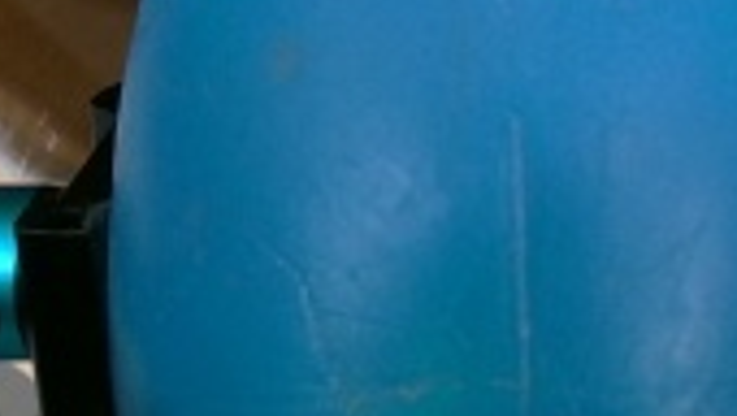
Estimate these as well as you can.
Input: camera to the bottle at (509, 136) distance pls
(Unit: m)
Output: 0.067 meters
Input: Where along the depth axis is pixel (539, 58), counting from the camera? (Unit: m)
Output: 0.067 meters
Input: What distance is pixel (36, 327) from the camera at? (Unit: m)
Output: 0.084 meters
